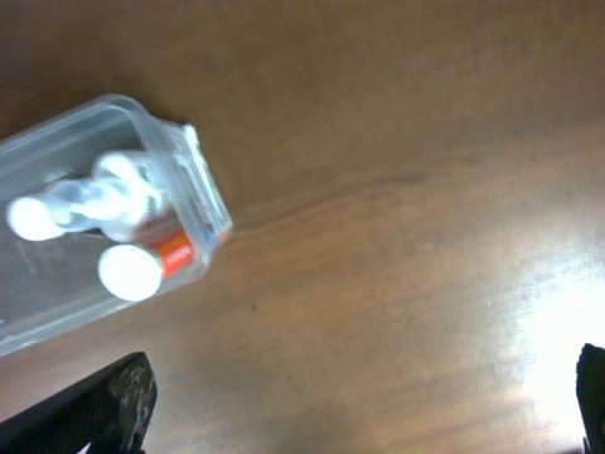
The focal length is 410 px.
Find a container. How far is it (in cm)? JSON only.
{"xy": [29, 291], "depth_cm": 40.0}
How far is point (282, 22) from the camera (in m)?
0.344
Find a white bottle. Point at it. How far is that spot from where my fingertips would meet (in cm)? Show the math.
Where the fingertips would meet: at (348, 375), depth ≈ 9.5 cm
White bottle: at (114, 201), depth ≈ 26.5 cm
Forward = object depth − fingertip depth = 26.5 − 9.5 = 17.0 cm
Right of the fingertips ≈ -15.3 cm
Down from the fingertips ≈ -5.1 cm
Distance = √(forward² + right² + down²) = √(17.0² + (-15.3)² + (-5.1)²) = 23.4 cm
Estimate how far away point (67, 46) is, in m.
0.355
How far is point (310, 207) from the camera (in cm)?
37.3
